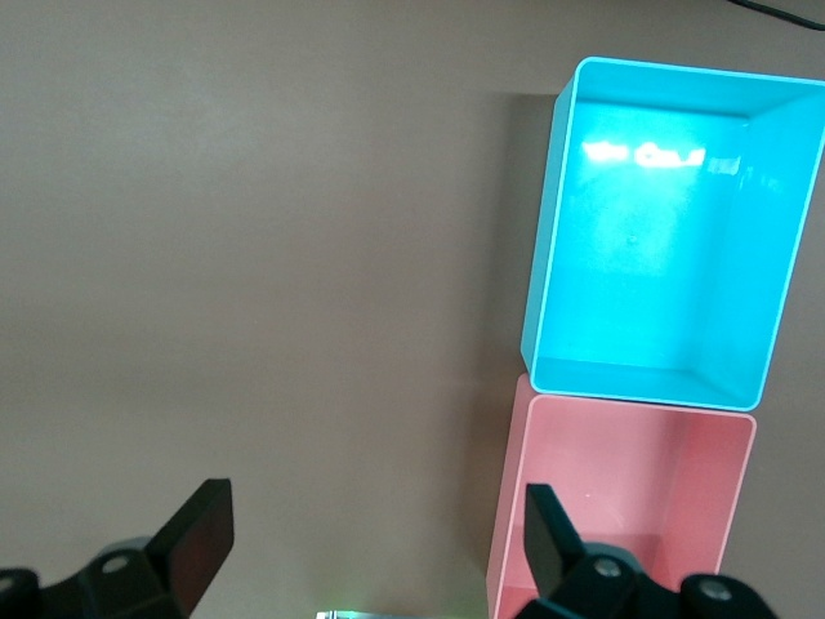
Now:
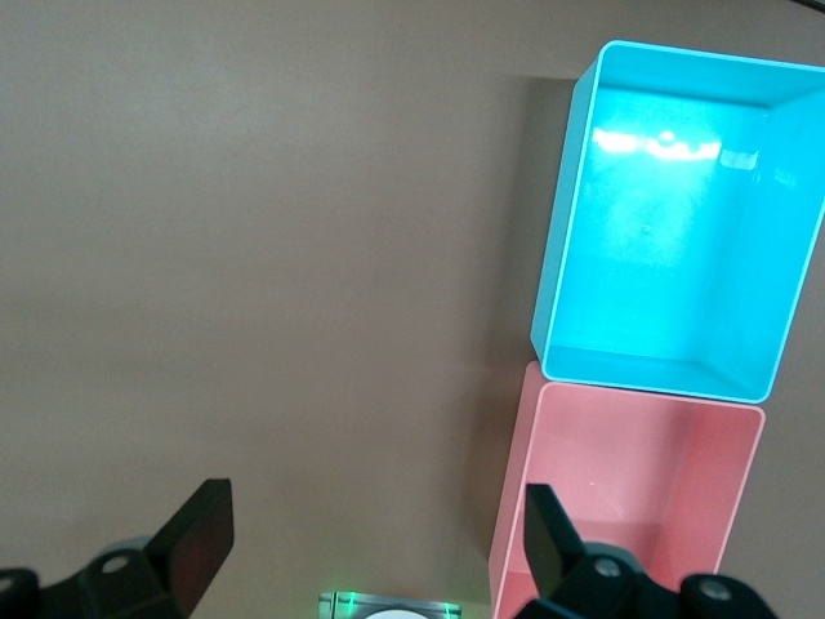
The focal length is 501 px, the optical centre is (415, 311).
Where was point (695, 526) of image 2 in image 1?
[692, 536]
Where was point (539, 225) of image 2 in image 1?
[526, 238]
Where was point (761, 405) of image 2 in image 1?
[752, 413]
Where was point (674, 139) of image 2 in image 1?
[656, 150]
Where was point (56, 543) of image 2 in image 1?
[52, 567]
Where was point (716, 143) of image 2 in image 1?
[700, 151]
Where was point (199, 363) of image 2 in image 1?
[192, 383]
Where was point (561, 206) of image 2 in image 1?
[545, 220]
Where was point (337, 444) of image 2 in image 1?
[331, 461]
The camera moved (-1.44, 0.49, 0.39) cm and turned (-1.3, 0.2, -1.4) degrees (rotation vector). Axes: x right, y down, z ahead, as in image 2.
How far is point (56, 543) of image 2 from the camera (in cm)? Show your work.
Match in image 1: (52, 567)
Lens distortion: small
Corrected for the turn = (52, 567) rotated by (1.3, -0.2, 1.4) degrees = (47, 545)
Disparity in x = 47 - 56 = -9 px, too small to triangulate
Depth by eye: about 66.9 cm
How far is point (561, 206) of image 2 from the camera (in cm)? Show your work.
Match in image 1: (545, 220)
Lens distortion: small
Corrected for the turn = (545, 220) rotated by (1.3, -0.2, 1.4) degrees = (546, 211)
Disparity in x = 546 - 561 = -15 px
Pixels from centre = 546 - 415 = 131 px
Depth = (focal length * move right - pixels from centre * move ahead) / disparity = (501 * (-1.44) - 131 * 0.39) / (-15) = (-721.44 - 51.09) / (-15) = -772.53 / (-15) = 51.5 cm
